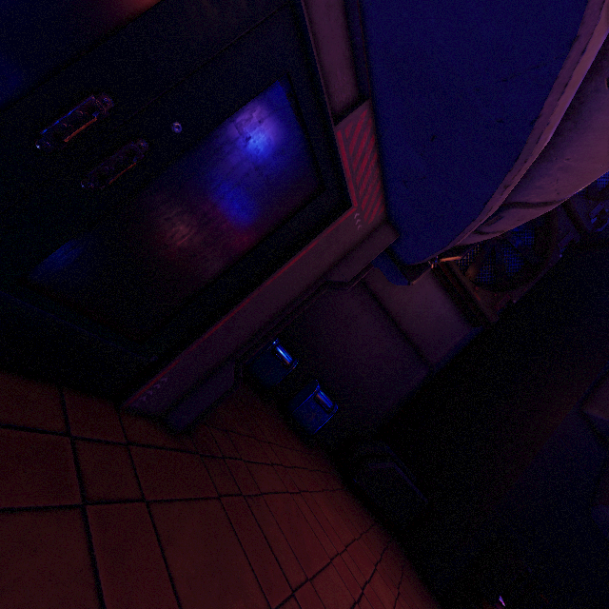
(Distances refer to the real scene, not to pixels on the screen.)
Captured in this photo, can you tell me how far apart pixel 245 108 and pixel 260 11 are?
434 mm

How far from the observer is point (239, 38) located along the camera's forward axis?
5.15 ft

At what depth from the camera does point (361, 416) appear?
30.2 ft

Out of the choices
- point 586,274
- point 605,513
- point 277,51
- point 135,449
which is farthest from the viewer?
point 586,274

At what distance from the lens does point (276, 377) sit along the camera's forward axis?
24.5ft

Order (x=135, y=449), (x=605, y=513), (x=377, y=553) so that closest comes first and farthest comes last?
1. (x=135, y=449)
2. (x=377, y=553)
3. (x=605, y=513)

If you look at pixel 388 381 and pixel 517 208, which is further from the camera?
pixel 388 381

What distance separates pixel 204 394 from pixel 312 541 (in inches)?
92.1

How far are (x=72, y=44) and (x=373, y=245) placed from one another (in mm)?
2540

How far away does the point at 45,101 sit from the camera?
1.29 metres

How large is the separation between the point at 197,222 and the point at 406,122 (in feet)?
5.16

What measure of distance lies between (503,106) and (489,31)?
1.07ft

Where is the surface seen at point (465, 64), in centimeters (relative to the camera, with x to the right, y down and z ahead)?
(81, -120, 152)

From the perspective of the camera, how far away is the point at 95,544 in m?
1.51

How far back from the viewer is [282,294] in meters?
2.83

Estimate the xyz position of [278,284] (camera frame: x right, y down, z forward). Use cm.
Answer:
(-23, -17, 272)

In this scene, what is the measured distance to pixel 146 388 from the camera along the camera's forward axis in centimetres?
249

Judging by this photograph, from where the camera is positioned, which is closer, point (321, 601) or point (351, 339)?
point (321, 601)

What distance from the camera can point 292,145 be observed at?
7.02ft

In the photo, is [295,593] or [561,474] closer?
[295,593]

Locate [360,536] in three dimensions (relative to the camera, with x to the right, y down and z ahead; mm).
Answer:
(988, 4114, 5406)

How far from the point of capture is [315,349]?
8.77 m

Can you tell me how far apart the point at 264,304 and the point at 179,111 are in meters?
1.56
